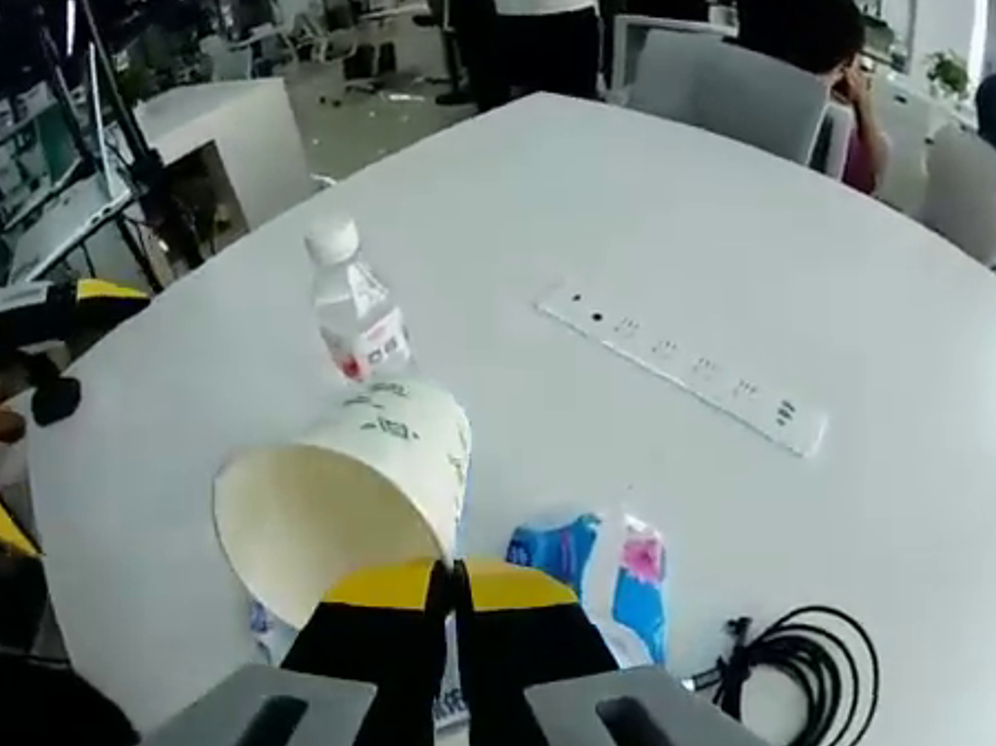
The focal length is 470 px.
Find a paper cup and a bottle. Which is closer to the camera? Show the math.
Paper cup: at (344, 501), depth ≈ 12.0 cm
Bottle: at (359, 317), depth ≈ 29.7 cm
Depths: 12.0 < 29.7
Closer to the camera: paper cup
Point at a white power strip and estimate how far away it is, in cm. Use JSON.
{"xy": [669, 353], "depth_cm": 39.4}
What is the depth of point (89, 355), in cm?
54.4
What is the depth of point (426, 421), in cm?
15.0
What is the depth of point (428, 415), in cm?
15.4
